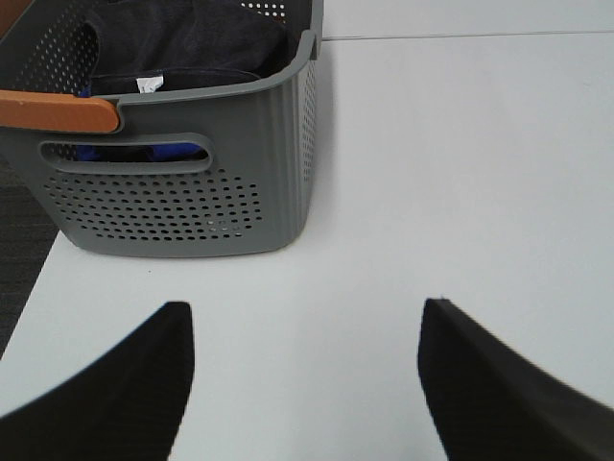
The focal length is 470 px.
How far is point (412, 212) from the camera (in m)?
0.471
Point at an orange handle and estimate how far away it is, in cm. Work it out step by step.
Location: (58, 109)
Edges: (58, 130), (60, 93)
Size in the image = √((60 - 58)² + (130 - 93)²) = 37 px
Actual size ≈ 2.4 cm
Depth = focal length × actual size / size in the image = 470 × 2.4 / 37 = 30.5 cm
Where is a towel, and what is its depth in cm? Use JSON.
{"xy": [183, 43], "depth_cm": 51.4}
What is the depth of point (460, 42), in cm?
67.1
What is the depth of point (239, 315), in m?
0.405
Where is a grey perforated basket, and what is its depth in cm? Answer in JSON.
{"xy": [193, 192], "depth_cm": 36.7}
